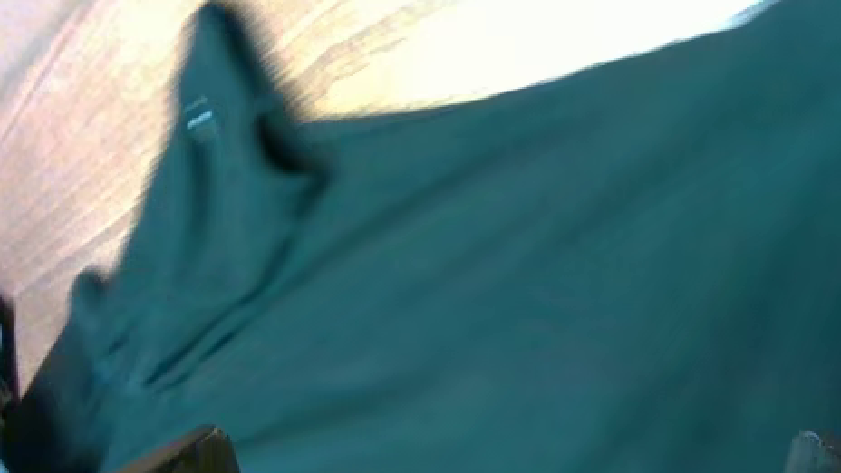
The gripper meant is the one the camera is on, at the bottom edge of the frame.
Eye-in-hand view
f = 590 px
(1) What advance is still needed to bring the fingertips level with the black fabric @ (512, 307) (inches)?
Solution: 6.8 inches.
